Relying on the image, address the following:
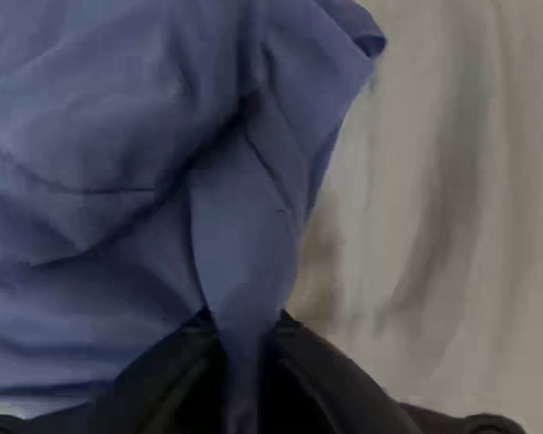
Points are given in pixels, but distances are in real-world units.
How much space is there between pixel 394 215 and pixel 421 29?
3.35 inches

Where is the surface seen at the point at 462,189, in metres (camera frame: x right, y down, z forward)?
(0.073, -0.008, 0.115)

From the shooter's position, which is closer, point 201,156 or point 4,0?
point 201,156

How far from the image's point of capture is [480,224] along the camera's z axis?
11.3 centimetres

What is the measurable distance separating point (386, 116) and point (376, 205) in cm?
3.5

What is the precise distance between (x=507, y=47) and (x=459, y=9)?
2.9cm

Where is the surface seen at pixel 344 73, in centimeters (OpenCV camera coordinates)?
(2.9, -5.4, 11.8)

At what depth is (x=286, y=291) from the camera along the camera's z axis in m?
0.114

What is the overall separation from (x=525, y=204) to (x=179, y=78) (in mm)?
148

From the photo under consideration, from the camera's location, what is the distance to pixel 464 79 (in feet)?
0.396

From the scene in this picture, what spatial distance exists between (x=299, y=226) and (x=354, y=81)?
2.34 inches

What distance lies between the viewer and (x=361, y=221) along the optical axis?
117 mm

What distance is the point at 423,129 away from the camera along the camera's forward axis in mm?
119

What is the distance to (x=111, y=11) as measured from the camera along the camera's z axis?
13.2cm

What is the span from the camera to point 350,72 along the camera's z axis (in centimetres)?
11.9

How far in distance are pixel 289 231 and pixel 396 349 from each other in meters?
0.058

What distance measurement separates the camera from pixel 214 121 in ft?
0.388

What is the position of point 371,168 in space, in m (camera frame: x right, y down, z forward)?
(0.037, -0.017, 0.119)

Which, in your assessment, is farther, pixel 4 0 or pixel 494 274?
pixel 4 0

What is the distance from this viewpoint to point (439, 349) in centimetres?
10.8

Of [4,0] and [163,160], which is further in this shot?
[4,0]
